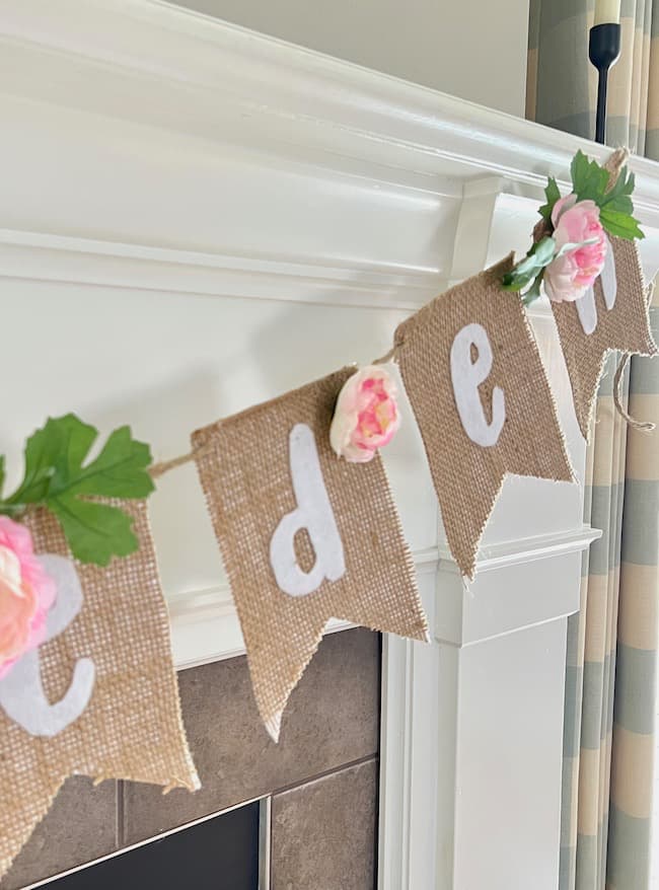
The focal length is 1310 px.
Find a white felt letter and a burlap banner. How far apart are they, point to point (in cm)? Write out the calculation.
White felt letter: at (306, 519), depth ~ 74.0 cm
Burlap banner: at (302, 536), depth ~ 73.9 cm
Gap in the image plane ~ 1.0 cm
Depth gap = 74.0 - 73.9 = 0.1 cm
Distance = sqrt(gap in the image plane**2 + depth gap**2) = sqrt(1.0**2 + 0.1**2) = 1.0 cm
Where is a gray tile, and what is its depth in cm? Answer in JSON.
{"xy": [245, 742], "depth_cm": 91.1}
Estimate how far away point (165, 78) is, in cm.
70.8
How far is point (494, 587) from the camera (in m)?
0.999
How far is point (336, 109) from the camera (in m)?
0.772
